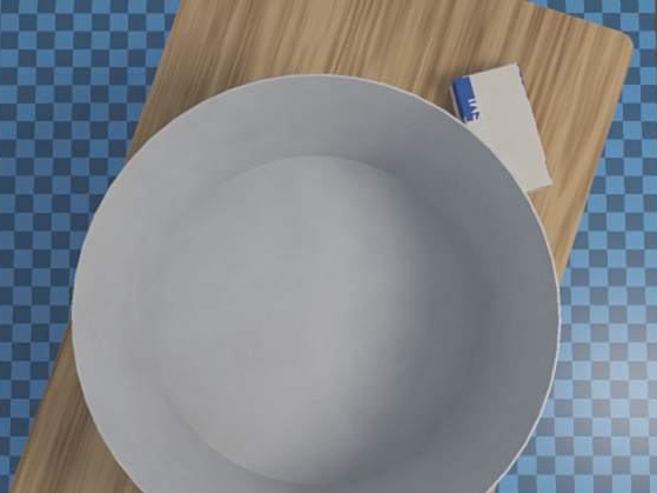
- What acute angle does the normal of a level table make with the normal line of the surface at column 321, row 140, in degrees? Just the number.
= 81
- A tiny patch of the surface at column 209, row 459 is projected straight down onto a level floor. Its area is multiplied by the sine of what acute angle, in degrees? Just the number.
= 9
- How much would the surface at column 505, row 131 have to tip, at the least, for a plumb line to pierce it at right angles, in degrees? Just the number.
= 0
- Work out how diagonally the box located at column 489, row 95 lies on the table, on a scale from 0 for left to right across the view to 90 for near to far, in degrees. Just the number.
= 75
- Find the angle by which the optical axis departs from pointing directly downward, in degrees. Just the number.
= 6
